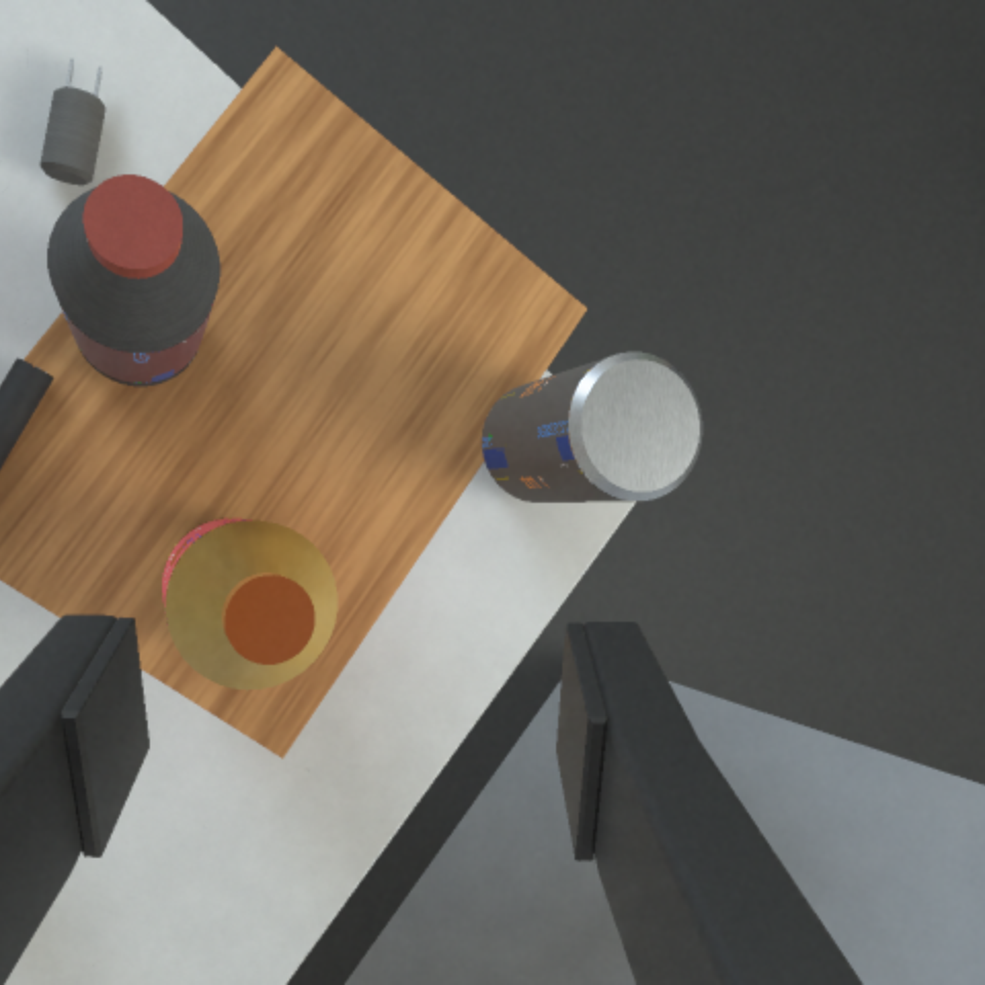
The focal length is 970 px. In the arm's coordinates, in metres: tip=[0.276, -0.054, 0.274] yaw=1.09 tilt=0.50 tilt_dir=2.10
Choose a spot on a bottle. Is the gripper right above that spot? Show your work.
Bottle: pixel (255, 608)
Going straight down, the gripper lands at: (221, 572)
Error right in the image ~ 0.009 m
Error up in the image ~ -0.010 m
Image right, in the arm's axes = (cos(yaw), sin(yaw)) = (cos(1.09), sin(1.09)) = (0.462, 0.887)
Image up, in the arm's axes = (-sin(yaw), cos(yaw)) = (-0.887, 0.462)
Move = error right * image right + error up * image up = 0.009 * (0.462, 0.887) + (-0.010) * (-0.887, 0.462) = (0.013, 0.003) m
New position = tip + move = (0.276, -0.054) + (0.013, 0.003) = (0.289, -0.051) m
Length of the move = sqrt(0.013**2 + 0.003**2) = 0.013 m
Lined up (within 0.02 m)? 0.013 < 0.02, so yes
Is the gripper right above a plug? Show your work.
Plug: pixel (72, 132)
Going straight down, the gripper lands at: (221, 572)
Error right in the image ~ -0.063 m
Error up in the image ~ 0.196 m
Image right, in the arm's axes = (cos(yaw), sin(yaw)) = (cos(1.09), sin(1.09)) = (0.462, 0.887)
Image up, in the arm's axes = (-sin(yaw), cos(yaw)) = (-0.887, 0.462)
Move = error right * image right + error up * image up = -0.063 * (0.462, 0.887) + 0.196 * (-0.887, 0.462) = (-0.203, 0.035) m
New position = tip + move = (0.276, -0.054) + (-0.203, 0.035) = (0.073, -0.019) m
Length of the move = sqrt((-0.203)**2 + 0.035**2) = 0.206 m
Lined up (within 0.02 m)? 0.206 >= 0.02, so no
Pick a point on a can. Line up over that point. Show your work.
Can: pixel (596, 434)
Going straight down, the gripper lands at: (221, 572)
Error right in the image ~ 0.157 m
Error up in the image ~ 0.057 m
Image right, in the arm's axes = (cos(yaw), sin(yaw)) = (cos(1.09), sin(1.09)) = (0.462, 0.887)
Image up, in the arm's axes = (-sin(yaw), cos(yaw)) = (-0.887, 0.462)
Move = error right * image right + error up * image up = 0.157 * (0.462, 0.887) + 0.057 * (-0.887, 0.462) = (0.022, 0.166) m
New position = tip + move = (0.276, -0.054) + (0.022, 0.166) = (0.298, 0.112) m
Length of the move = sqrt(0.022**2 + 0.166**2) = 0.167 m
Lined up already (within 0.02 m)? 0.167 >= 0.02, so no
